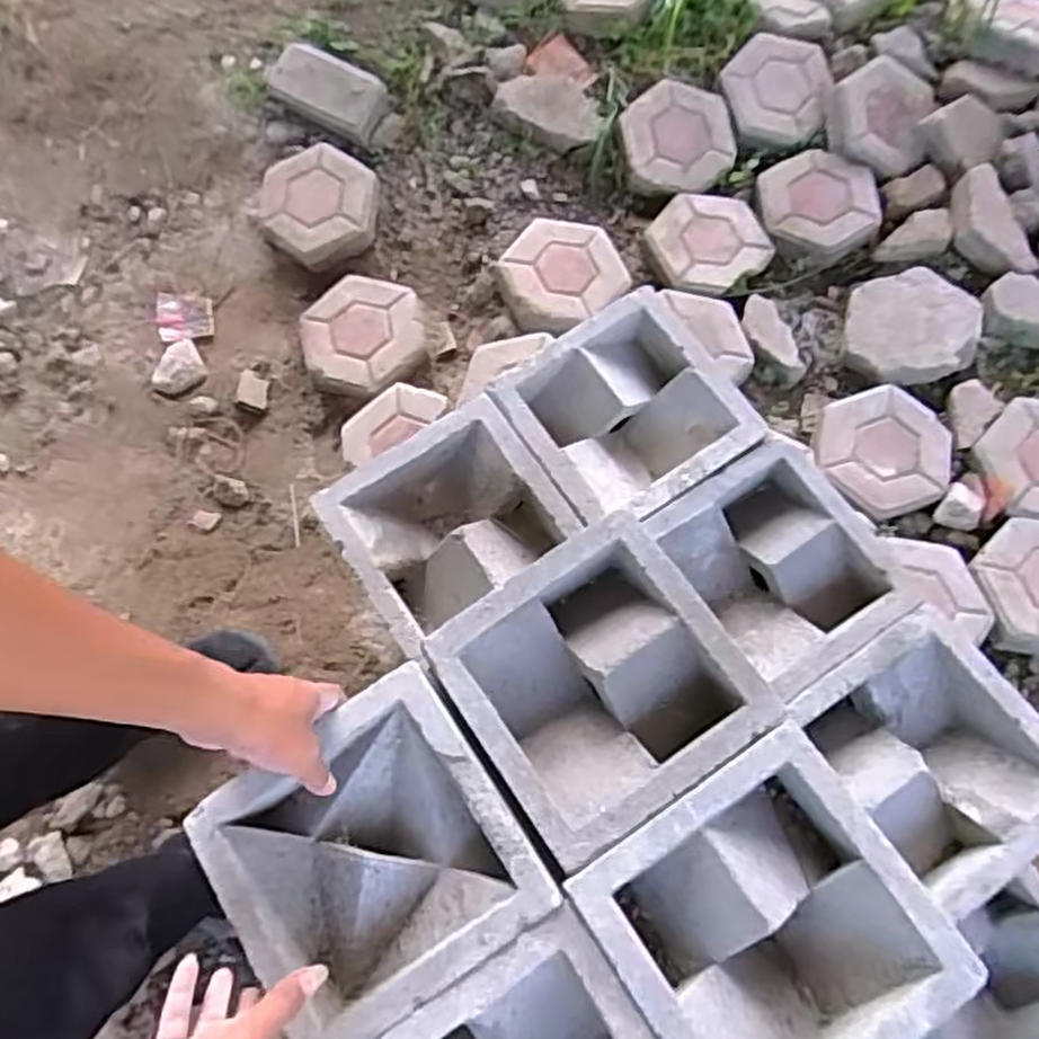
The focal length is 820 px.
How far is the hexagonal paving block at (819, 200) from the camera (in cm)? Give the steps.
Edges: (756, 209), (882, 209)
Physical size ~ 22.4 cm
Apparent size = 882 - 756 = 126 px
Distance from the camera = focal length * physical size / apparent size = 820 * 22.4 / 126 = 145.8 cm
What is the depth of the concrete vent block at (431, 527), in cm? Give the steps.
Edges: (356, 579), (534, 456)
Physical size ~ 20.8 cm
Apparent size = sqrt((534 - 356)**2 + (579 - 456)**2) = 216 px
Distance from the camera = focal length * physical size / apparent size = 820 * 20.8 / 216 = 79.0 cm
